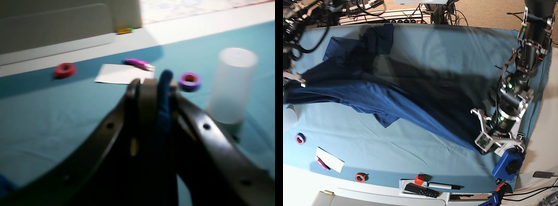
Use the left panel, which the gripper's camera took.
**How long would a straight line from the shirt at (163, 115) to the translucent cup at (231, 85) be? No need to be exact.**
about 32 cm

**Range to the point at (77, 76)? No need to be exact.**
about 57 cm

**Please report the distance between the lens and the point at (52, 47). No need to be exact.**
about 68 cm

**how much farther is the point at (26, 8) compared to the translucent cup at (231, 85)
No need to be exact.**
about 23 cm

**The point at (212, 34) or the shirt at (163, 115): which one is farther away from the camera?**
the point at (212, 34)

